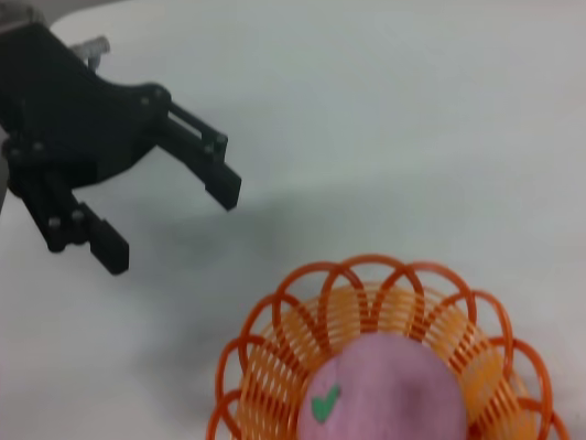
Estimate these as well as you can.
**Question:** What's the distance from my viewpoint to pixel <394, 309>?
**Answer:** Maybe 30.1 centimetres.

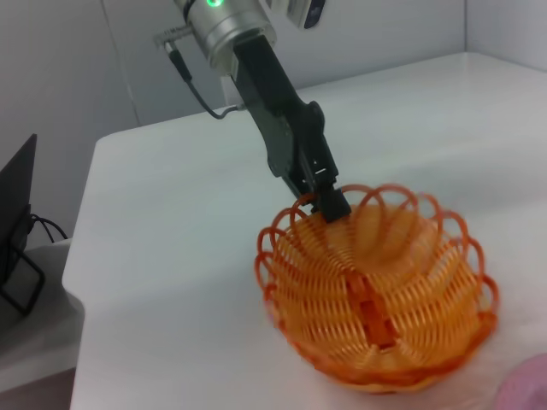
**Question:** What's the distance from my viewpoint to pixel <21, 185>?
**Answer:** Maybe 83.3 centimetres.

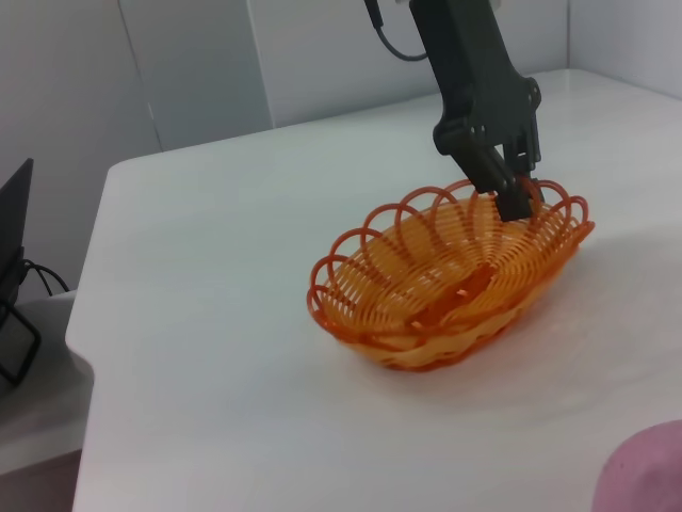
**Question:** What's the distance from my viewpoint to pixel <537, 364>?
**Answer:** Maybe 32.8 centimetres.

